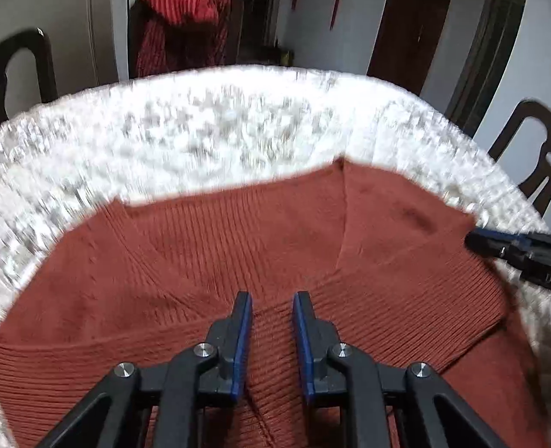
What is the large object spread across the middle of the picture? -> A reddish-brown piece of cloth
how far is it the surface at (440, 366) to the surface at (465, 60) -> Around 3043 mm.
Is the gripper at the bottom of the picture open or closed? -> The gripper is partly open, with a small gap between its two fingers.
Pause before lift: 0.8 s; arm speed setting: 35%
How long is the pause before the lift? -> The pause before the lift is 0.8 s.
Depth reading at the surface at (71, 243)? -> Around 134 mm.
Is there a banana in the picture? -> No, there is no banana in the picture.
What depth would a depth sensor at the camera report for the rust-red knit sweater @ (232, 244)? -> Around 159 mm.
